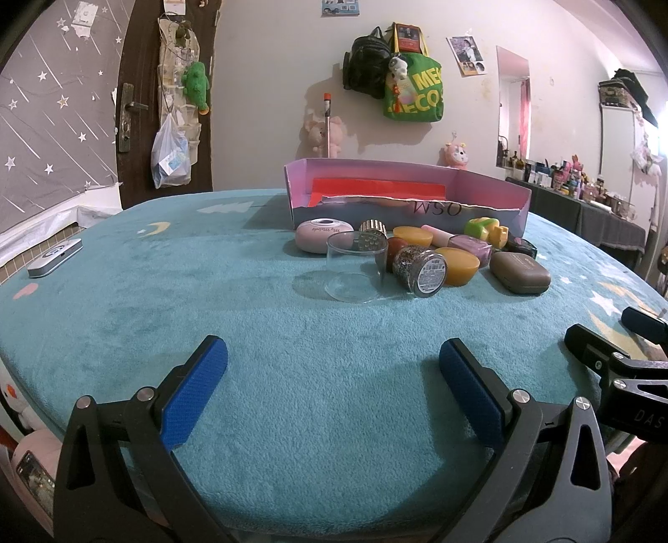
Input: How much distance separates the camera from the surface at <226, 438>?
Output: 7.1 cm.
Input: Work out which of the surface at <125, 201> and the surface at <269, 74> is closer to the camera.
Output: I'd say the surface at <125, 201>.
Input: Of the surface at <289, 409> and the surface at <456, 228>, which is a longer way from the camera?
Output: The surface at <456, 228>, I'd say.
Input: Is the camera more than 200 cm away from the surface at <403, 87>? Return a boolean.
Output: False
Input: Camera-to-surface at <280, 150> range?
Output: 130.8 cm from the camera.
